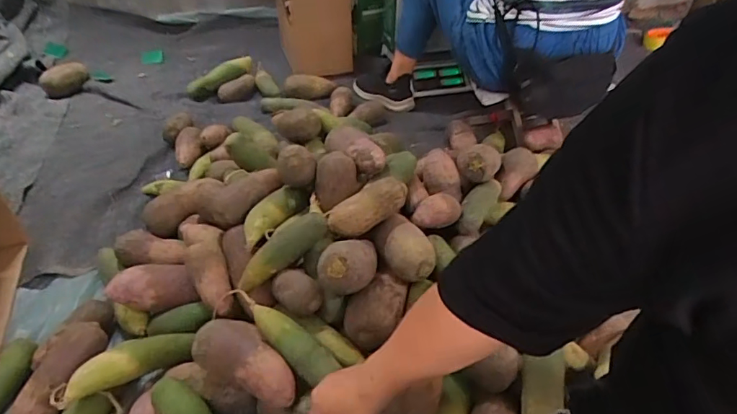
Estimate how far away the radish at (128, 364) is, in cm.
71.8
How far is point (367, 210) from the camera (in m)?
0.766
